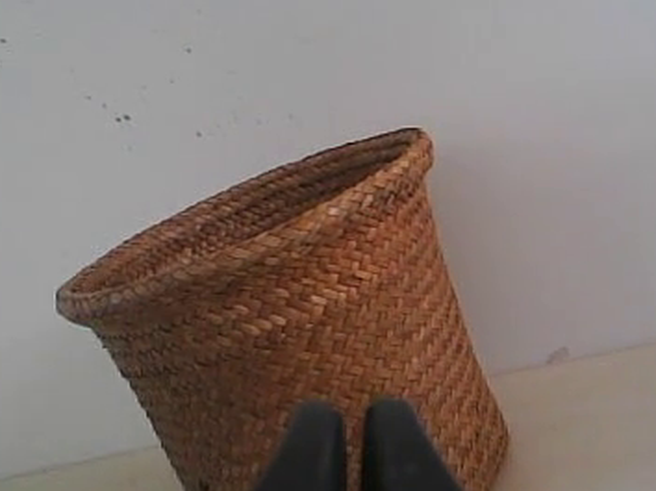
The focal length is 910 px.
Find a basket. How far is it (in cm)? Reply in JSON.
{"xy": [304, 319], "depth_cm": 50.5}
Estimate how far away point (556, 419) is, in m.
0.68
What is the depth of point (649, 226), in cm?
68.9
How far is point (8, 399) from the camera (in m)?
0.99
